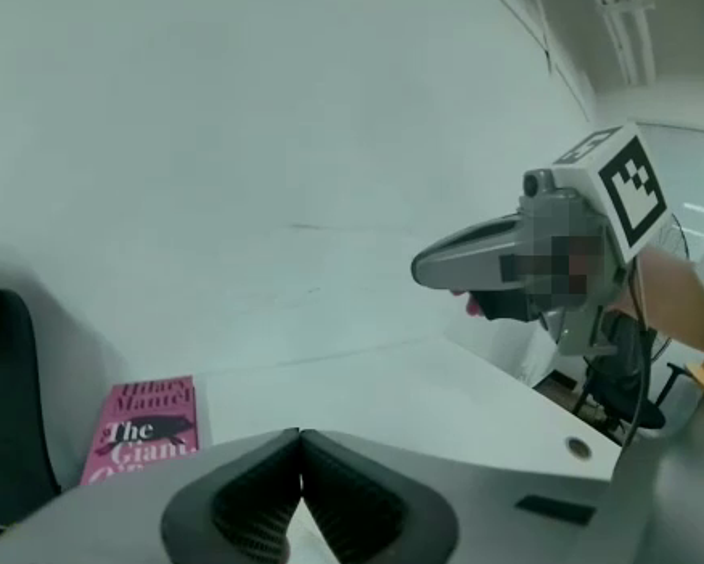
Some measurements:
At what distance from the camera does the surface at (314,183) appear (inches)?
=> That's 18.5in.
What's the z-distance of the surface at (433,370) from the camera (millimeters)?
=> 580mm or so.
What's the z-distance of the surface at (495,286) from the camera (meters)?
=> Maybe 0.156m.
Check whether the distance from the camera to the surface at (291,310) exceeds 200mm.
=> yes
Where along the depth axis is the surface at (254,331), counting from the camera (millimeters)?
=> It's 475mm away.
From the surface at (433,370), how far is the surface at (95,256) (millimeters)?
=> roughly 766mm
